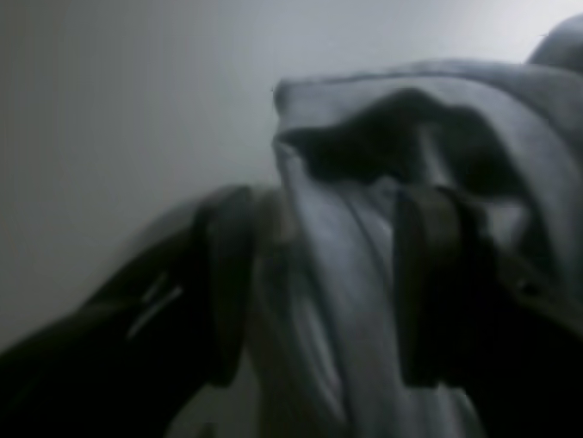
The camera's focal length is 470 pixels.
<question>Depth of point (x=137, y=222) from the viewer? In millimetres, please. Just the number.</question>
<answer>185</answer>
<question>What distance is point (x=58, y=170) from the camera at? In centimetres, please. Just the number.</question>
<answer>19</answer>
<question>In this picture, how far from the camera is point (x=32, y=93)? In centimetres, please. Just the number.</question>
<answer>20</answer>
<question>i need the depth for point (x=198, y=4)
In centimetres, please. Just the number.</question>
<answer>22</answer>
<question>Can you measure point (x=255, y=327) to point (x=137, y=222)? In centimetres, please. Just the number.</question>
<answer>6</answer>
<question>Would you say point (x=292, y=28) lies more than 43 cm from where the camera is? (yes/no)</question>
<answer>no</answer>
